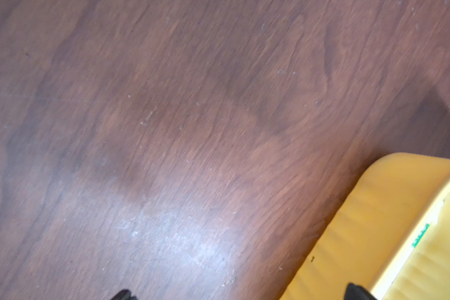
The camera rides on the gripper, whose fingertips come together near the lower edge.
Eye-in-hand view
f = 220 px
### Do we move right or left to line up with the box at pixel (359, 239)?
right

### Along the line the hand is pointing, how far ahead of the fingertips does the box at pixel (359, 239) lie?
about 0.063 m

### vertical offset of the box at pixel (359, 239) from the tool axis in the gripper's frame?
down 0.034 m

